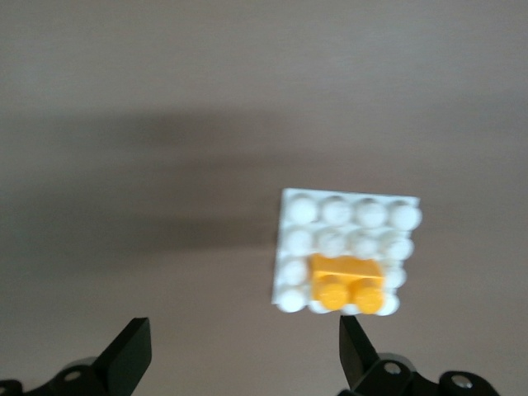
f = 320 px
i wonder if the yellow block is wider than 0.038 metres
(yes/no)

yes

Give the depth of the yellow block relative to the camera. [meters]

approximately 0.286 metres

